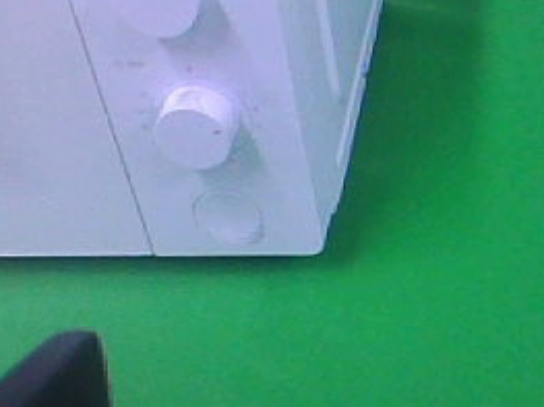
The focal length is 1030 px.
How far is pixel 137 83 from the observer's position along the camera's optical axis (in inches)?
19.00

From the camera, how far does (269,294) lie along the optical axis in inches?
21.23

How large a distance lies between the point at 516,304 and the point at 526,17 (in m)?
0.26

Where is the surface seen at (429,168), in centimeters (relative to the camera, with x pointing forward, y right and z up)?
(59.4, 9.1, 2.0)

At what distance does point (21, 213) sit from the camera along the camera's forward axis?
0.56 m

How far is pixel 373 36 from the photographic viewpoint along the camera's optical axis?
672mm

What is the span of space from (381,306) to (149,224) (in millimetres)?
126

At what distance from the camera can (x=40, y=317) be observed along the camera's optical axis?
0.55m

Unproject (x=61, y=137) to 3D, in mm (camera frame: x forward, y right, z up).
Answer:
(516, -102, 33)

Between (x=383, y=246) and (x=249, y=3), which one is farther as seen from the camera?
(x=383, y=246)

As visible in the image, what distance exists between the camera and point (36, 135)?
20.39 inches

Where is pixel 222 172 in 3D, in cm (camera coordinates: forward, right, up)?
(50.8, -2.4, 1.5)

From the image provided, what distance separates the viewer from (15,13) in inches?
18.58

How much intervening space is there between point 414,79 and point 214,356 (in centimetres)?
24.2

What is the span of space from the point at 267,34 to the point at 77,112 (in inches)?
4.28

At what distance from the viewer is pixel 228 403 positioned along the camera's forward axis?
1.616 ft

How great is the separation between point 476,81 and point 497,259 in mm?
156

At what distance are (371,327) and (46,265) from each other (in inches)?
7.20

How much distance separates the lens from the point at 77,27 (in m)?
0.47

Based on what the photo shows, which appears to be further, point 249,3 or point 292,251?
point 292,251
